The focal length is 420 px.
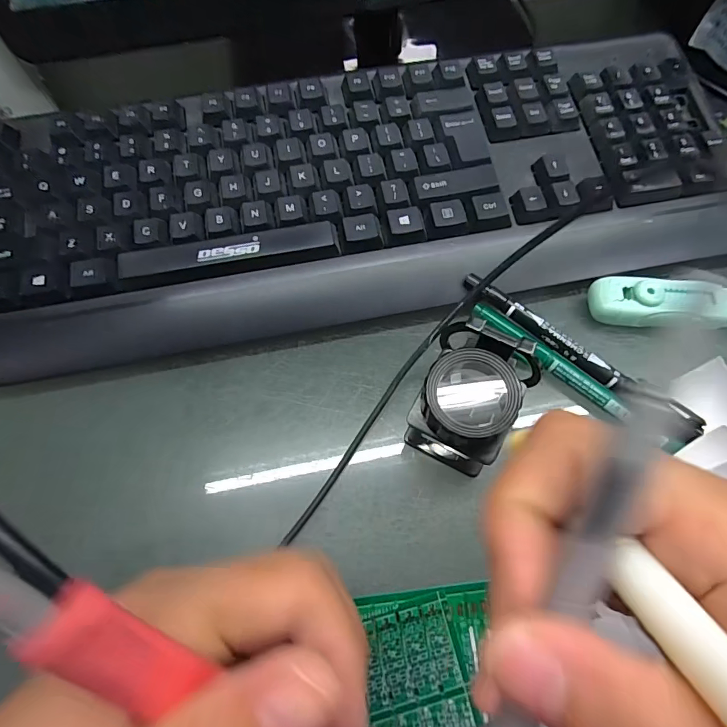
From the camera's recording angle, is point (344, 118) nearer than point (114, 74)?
Yes

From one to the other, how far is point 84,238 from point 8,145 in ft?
0.27

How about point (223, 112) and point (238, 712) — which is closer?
point (238, 712)

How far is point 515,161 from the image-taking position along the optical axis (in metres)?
0.24

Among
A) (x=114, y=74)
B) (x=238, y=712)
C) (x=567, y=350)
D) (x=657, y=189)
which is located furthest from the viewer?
(x=114, y=74)

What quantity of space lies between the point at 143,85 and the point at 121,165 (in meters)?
0.26

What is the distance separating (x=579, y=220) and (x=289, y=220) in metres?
0.16

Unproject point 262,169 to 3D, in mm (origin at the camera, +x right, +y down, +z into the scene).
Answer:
(-55, -109, 242)

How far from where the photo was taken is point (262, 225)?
231 millimetres

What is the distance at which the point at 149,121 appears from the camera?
254mm

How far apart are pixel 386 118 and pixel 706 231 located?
7.84 inches

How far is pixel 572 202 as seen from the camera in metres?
0.23

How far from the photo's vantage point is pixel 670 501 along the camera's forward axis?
0.08 metres

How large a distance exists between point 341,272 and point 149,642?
17.9 centimetres

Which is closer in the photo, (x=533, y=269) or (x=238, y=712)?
(x=238, y=712)

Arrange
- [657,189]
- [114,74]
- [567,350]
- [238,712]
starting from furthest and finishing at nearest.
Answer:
[114,74]
[657,189]
[567,350]
[238,712]

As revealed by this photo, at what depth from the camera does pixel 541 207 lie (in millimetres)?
234

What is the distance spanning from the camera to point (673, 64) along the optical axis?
0.26m

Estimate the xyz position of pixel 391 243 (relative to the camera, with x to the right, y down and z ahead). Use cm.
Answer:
(1.6, -6.5, 23.2)

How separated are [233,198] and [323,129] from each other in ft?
0.22

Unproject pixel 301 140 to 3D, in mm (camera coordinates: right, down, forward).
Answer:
(-34, -128, 247)

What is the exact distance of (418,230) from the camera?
0.755 feet

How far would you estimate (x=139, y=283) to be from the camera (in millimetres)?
222
